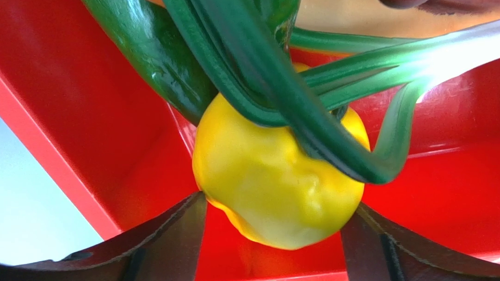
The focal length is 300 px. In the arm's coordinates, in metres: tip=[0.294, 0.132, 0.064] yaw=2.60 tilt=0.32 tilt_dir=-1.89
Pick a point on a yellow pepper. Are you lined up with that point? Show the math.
Yellow pepper: at (287, 198)
Going straight down, the gripper lands at: (272, 201)
Error right in the picture ≈ 0.008 m
Error up in the picture ≈ 0.029 m
Picture right, in the arm's axes = (cos(yaw), sin(yaw)) = (cos(2.60), sin(2.60)) = (-0.857, 0.516)
Picture up, in the arm's axes = (-sin(yaw), cos(yaw)) = (-0.516, -0.857)
Move = error right · picture right + error up · picture up = 0.008 · (-0.857, 0.516) + 0.029 · (-0.516, -0.857) = (-0.022, -0.021) m
Target = tip + move = (0.294, 0.132) + (-0.022, -0.021) = (0.272, 0.111) m
Distance to move = √((-0.022)² + (-0.021)²) = 0.030 m
Lined up (within 0.02 m)? 0.030 ≥ 0.02, so no
